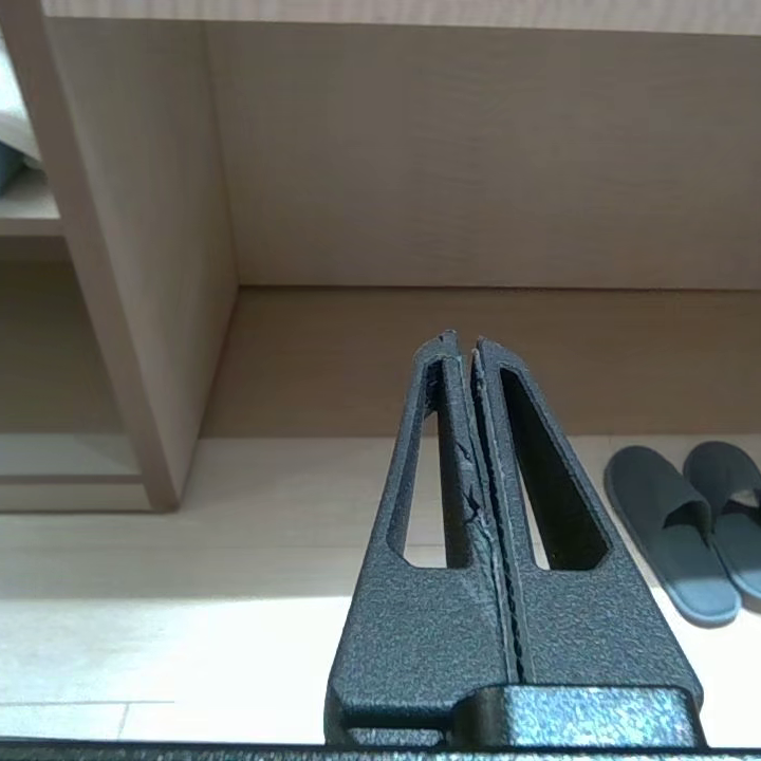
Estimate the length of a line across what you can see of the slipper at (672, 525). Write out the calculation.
Real span: about 26.2 cm
Edges: (625, 448), (731, 620)
Apparent span = sqrt((731 - 625)^2 + (620 - 448)^2) = 202 px
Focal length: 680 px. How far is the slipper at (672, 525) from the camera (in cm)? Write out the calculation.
Depth = focal length * real span / apparent span = 680 * 26.2 / 202 = 88.2 cm
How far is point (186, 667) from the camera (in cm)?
74.7
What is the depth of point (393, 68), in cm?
104.1
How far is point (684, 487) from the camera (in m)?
0.868
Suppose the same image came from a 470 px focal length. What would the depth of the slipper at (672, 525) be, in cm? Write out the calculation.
Depth = focal length * real span / apparent span = 470 * 26.2 / 202 = 61.0 cm
